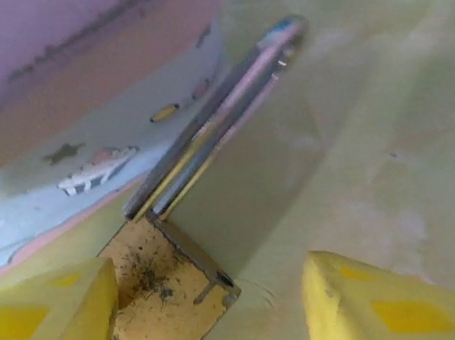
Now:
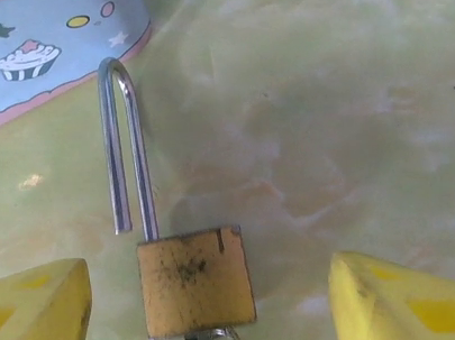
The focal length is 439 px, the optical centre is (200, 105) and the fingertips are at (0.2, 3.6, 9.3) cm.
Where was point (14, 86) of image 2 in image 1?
[77, 199]
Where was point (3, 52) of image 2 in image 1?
[69, 170]
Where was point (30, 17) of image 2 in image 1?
[109, 126]
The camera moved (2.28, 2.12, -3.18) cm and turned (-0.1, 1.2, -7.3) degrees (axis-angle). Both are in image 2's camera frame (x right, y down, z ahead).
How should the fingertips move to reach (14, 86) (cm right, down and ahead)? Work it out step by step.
In image 1: (77, 199)
Lens distortion: small
With the camera's turn undone = (77, 199) rotated by (0.1, -1.2, 7.3) degrees = (56, 182)
Parallax in y = 182 − 86 = 96 px
Pixels from centre = 182 − 105 = 77 px
Depth = (focal length × move down − pixels from centre × move ahead) / parallax = (439 × 2.12 − 77 × (-3.18)) / 96 = (930.68 − (-244.86)) / 96 = 1175.54 / 96 = 12.2 cm
Right of the camera = (x − centre x) × depth / focal length = (14 − 200) × 12.2 / 439 = -5.2 cm
Down from the camera = (y − centre y) × depth / focal length = (86 − 105) × 12.2 / 439 = -0.5 cm
From the fingertips = (right, down, depth) − fingertips = (-5.2, -0.5, 12.2) − (0.2, 3.6, 9.3) = (-5.4, -4.1, 2.9) cm
Would closing now pinch that exact spot? no
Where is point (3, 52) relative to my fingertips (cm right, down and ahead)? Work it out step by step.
In image 1: (69, 170)
Lens distortion: small
With the camera's turn undone = (69, 170) rotated by (0.1, -1.2, 7.3) degrees = (52, 152)
Parallax in y = 152 − 52 = 100 px
Pixels from centre = 152 − 105 = 47 px
Depth = (focal length × move down − pixels from centre × move ahead) / parallax = (439 × 2.12 − 47 × (-3.18)) / 100 = (930.68 − (-149.46)) / 100 = 1080.14 / 100 = 10.8 cm
Right of the camera = (x − centre x) × depth / focal length = (3 − 200) × 10.8 / 439 = -4.8 cm
Down from the camera = (y − centre y) × depth / focal length = (52 − 105) × 10.8 / 439 = -1.3 cm
From the fingertips = (right, down, depth) − fingertips = (-4.8, -1.3, 10.8) − (0.2, 3.6, 9.3) = (-5.0, -4.9, 1.5) cm
Would closing now pinch that exact spot? no
